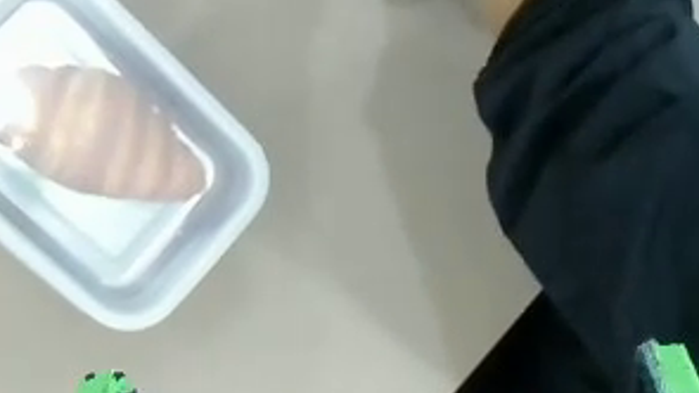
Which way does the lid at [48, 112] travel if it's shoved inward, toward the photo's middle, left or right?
right

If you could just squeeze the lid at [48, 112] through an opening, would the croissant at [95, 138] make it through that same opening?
yes

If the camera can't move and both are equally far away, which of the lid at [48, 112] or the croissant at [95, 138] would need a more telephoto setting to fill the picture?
the croissant

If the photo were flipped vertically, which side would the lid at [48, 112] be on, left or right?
left

